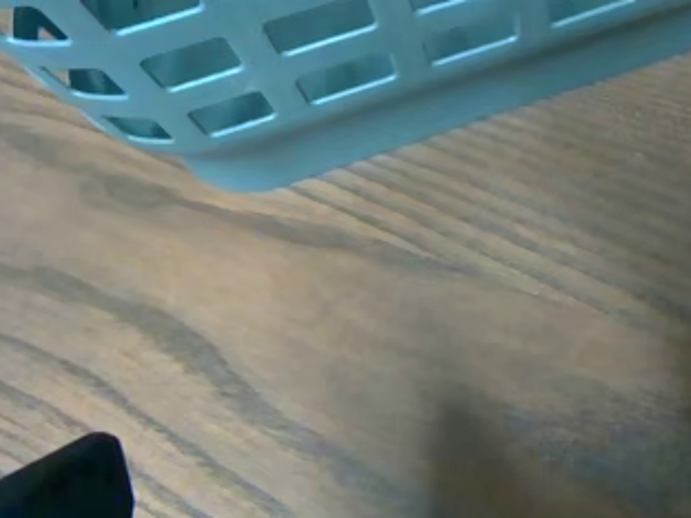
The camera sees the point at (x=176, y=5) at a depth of 17.4 cm.
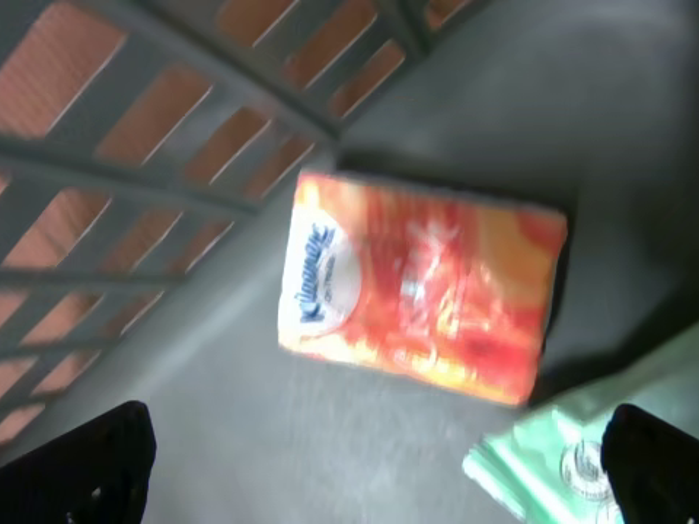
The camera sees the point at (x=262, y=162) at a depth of 13.4 cm.
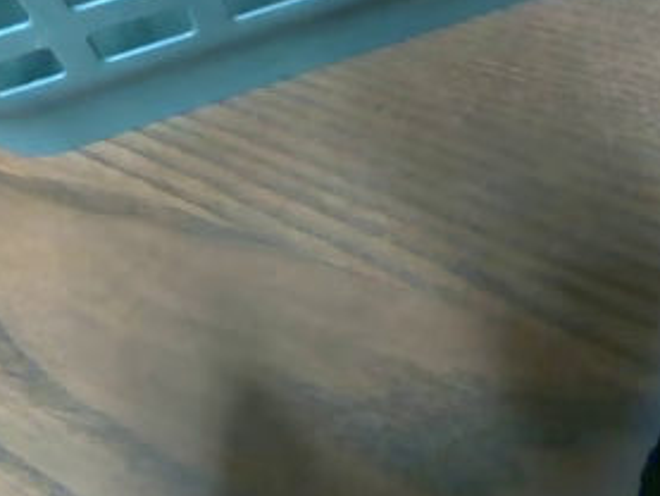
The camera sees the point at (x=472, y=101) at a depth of 23.4 cm.
